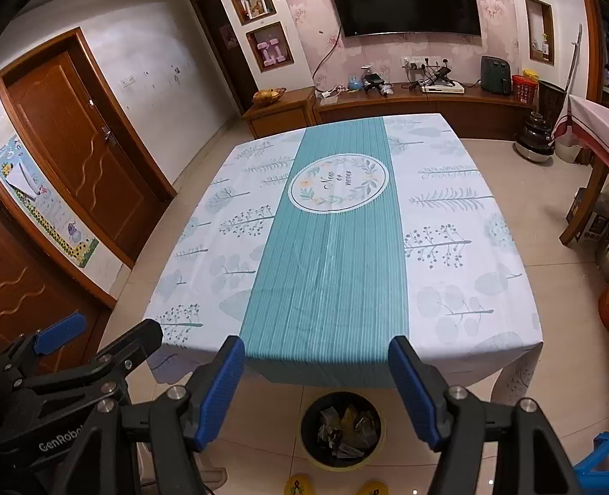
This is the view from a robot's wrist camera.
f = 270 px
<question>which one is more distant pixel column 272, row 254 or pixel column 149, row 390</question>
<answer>Pixel column 149, row 390.</answer>
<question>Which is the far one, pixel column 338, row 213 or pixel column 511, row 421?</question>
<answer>Pixel column 338, row 213.</answer>
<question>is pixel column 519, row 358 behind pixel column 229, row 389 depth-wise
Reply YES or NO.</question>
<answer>YES.</answer>
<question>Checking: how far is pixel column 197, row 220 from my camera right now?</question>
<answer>0.579 m.</answer>
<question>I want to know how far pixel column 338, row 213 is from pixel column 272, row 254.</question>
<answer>0.133 m.</answer>
